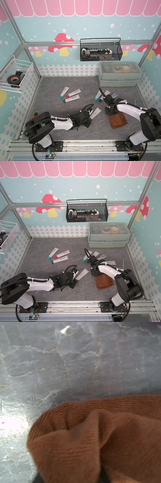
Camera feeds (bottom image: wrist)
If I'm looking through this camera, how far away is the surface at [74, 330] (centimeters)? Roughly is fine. 9 centimetres.
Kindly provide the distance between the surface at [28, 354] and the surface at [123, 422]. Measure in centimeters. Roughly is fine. 8 centimetres.
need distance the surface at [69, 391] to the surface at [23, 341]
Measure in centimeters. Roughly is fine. 5 centimetres.
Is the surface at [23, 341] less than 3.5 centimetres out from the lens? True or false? False.
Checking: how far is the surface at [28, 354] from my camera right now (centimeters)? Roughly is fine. 9 centimetres.
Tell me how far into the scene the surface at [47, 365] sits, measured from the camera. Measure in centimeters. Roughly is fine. 9 centimetres.
